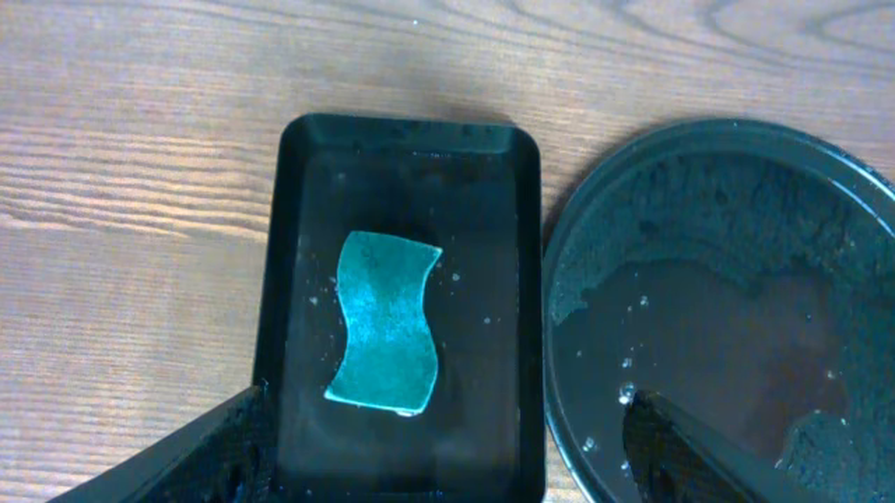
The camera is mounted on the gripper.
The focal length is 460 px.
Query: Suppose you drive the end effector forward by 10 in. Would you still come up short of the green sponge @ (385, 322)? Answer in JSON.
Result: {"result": false}
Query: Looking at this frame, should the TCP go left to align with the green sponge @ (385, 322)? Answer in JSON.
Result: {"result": true}
